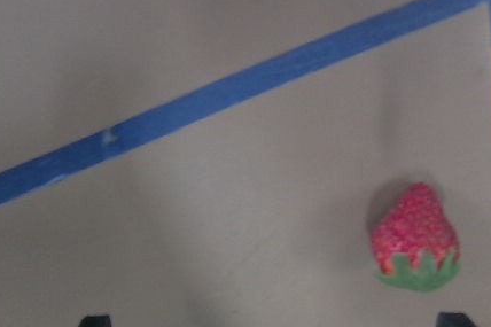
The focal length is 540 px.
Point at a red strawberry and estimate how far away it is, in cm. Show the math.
Location: (414, 241)
Endpoints: (392, 208), (434, 288)
Apparent span = sqrt((434 - 392)^2 + (288 - 208)^2) = 90 px
Actual span: about 3.1 cm
Distance = focal length * actual span / apparent span = 540 * 3.1 / 90 = 18.6 cm
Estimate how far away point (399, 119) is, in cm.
19.1
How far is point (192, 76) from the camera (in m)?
0.17
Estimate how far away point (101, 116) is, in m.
0.17
